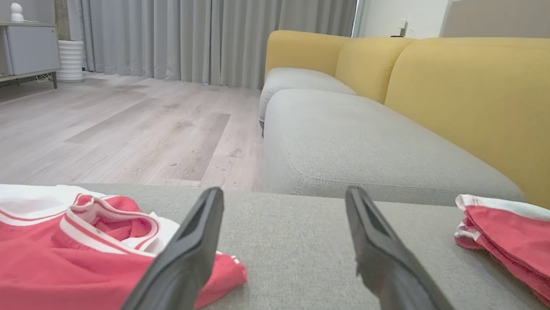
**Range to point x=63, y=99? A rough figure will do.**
2.3 m

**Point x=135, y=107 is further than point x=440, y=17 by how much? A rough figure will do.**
0.5 m

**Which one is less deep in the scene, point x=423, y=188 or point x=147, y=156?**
point x=423, y=188

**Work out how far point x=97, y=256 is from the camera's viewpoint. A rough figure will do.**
0.2 m

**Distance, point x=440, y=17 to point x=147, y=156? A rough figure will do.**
1.7 m

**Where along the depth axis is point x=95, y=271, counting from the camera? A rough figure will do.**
0.2 m

